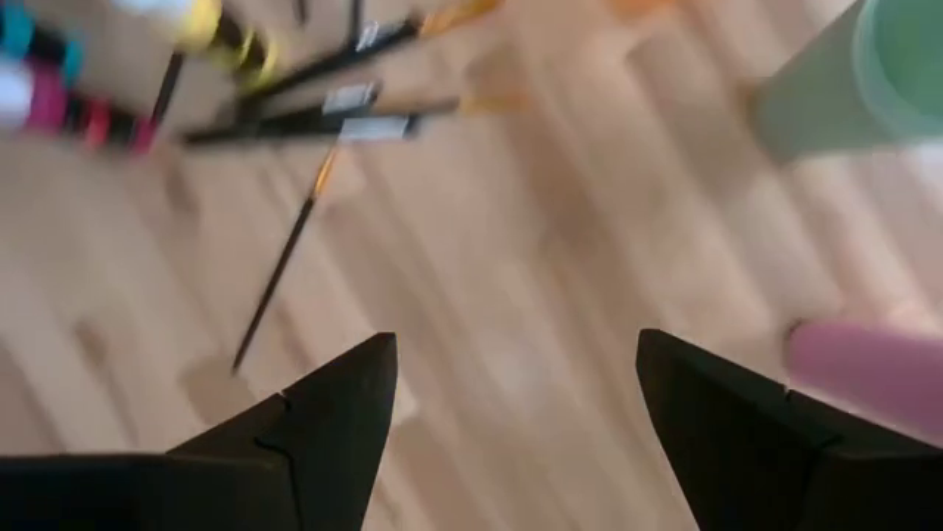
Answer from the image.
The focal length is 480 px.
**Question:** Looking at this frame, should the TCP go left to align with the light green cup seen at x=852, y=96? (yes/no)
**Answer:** no

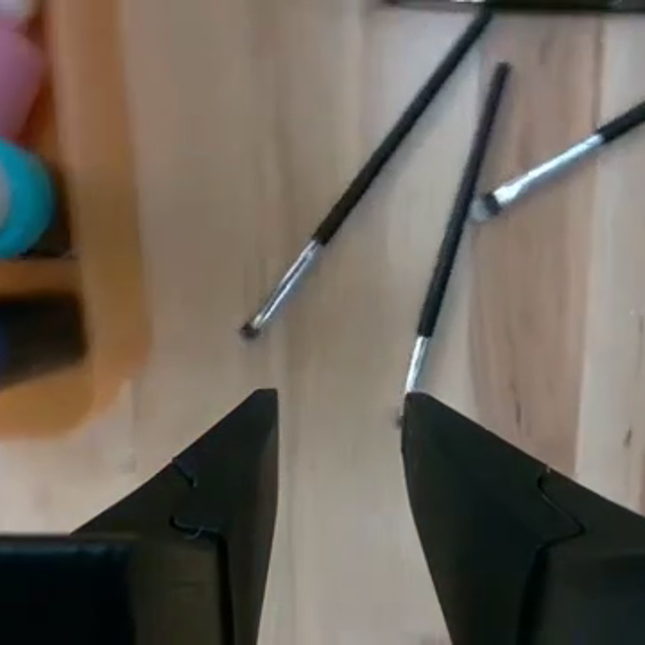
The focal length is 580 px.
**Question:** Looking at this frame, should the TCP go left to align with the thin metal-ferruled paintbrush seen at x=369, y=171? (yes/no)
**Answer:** no

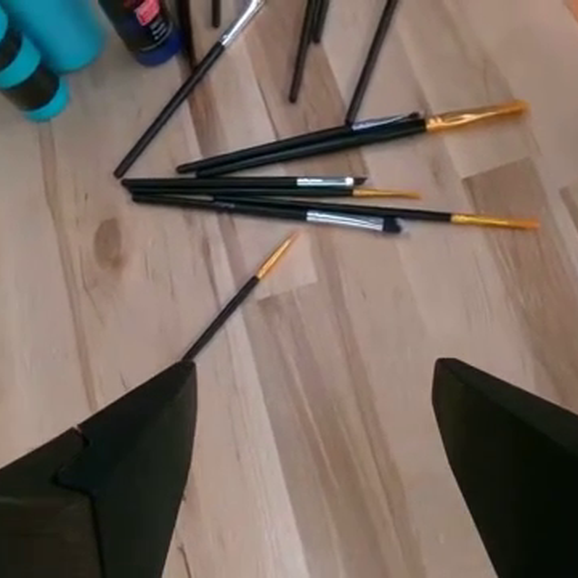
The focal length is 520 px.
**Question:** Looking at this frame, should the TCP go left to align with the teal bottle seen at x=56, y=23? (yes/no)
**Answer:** yes

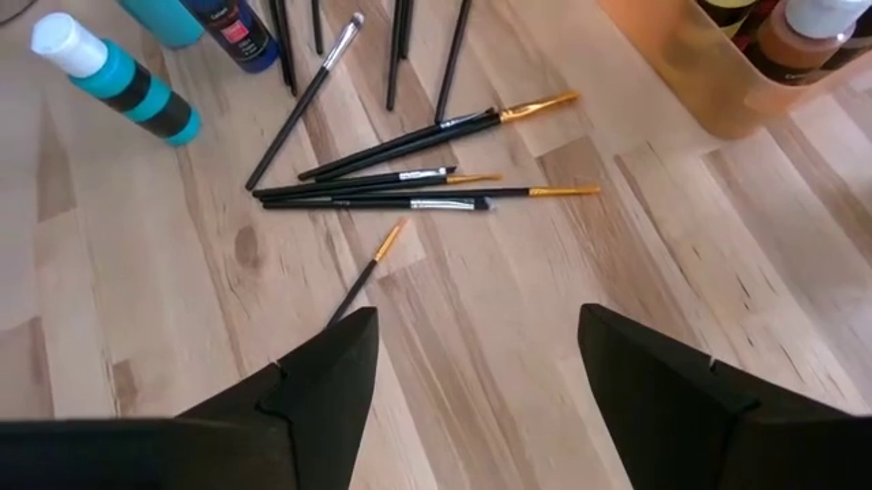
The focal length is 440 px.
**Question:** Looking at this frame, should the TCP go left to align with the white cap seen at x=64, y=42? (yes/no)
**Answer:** yes

